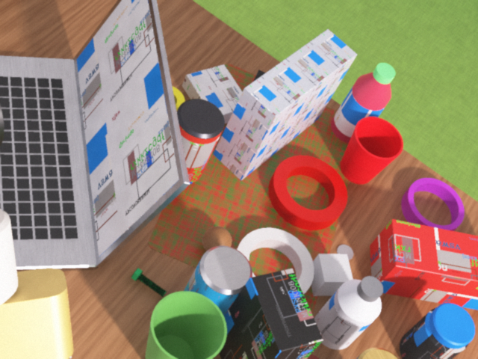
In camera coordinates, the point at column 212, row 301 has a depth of 1.1 m.
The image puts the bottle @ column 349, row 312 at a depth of 1.1 m.
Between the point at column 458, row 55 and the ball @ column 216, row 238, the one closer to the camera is the ball @ column 216, row 238.
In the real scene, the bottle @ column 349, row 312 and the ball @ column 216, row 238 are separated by 0.2 m, point to point.
